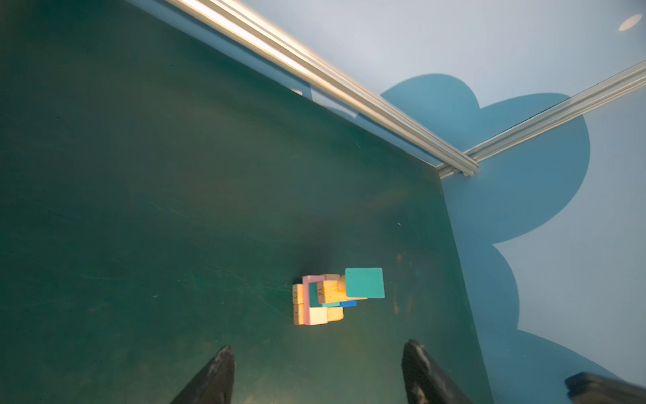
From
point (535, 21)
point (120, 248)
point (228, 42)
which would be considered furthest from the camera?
point (535, 21)

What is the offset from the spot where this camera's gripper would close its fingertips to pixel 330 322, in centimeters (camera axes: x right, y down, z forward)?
(1.7, 9.4, 25.2)

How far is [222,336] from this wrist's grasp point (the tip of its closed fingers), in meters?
0.208

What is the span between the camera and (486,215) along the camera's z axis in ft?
2.182

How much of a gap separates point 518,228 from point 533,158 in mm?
180

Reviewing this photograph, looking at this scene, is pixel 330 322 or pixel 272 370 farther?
pixel 330 322

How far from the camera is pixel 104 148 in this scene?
237 millimetres

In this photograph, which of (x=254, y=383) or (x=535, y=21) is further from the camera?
(x=535, y=21)

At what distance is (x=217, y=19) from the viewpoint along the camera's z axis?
274 millimetres

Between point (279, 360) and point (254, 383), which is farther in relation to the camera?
point (279, 360)

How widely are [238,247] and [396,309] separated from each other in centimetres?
32.4

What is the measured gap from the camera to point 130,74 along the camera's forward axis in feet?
0.888

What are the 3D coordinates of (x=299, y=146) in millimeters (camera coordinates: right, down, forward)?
(-36, -124, 405)

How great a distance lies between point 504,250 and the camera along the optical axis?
2.043 feet

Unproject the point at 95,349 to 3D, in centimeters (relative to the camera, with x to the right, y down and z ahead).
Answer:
(-19.5, 10.4, 19.6)

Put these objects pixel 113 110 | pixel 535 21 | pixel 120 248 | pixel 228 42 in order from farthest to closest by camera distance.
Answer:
1. pixel 535 21
2. pixel 228 42
3. pixel 113 110
4. pixel 120 248

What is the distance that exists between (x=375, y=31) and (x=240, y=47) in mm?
216

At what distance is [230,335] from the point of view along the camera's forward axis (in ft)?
0.856

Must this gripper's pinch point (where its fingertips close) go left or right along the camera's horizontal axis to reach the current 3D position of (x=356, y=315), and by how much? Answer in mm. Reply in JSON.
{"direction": "right", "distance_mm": 63}

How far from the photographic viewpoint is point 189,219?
267 mm

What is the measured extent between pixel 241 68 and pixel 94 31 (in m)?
0.174

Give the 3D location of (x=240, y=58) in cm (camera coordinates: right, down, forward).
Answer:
(-13.0, -24.7, 36.9)

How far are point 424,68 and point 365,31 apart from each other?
0.477ft

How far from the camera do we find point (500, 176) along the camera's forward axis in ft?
2.149

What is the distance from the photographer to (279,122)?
1.286 feet

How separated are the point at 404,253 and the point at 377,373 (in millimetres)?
234

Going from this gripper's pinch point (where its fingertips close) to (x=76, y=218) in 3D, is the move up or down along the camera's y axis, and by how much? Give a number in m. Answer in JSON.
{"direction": "up", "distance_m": 0.054}
